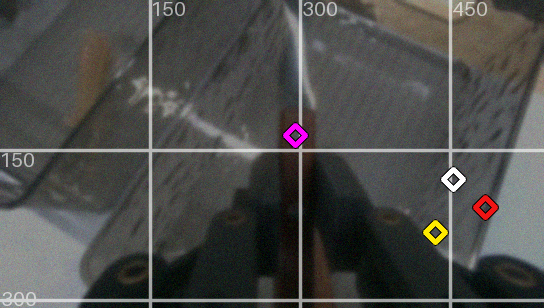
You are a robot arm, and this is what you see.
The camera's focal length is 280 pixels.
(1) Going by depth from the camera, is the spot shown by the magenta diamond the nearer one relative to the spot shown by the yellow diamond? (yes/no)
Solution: Yes.
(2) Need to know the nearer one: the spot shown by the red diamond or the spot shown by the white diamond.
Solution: spot shown by the red diamond
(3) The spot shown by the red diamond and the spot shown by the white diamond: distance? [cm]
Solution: 4.3
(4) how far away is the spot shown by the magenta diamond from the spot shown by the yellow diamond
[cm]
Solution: 12.7
